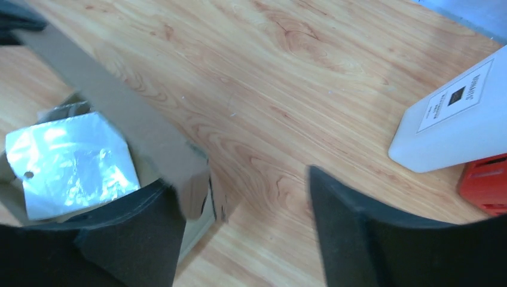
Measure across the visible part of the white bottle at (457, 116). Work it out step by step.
Real span ~ 7.9 cm
Edges: (439, 88), (483, 157)
Apparent span = sqrt((483 - 439)**2 + (157 - 88)**2) = 82 px
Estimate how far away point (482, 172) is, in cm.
26.4
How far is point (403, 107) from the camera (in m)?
0.324
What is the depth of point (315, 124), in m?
0.311
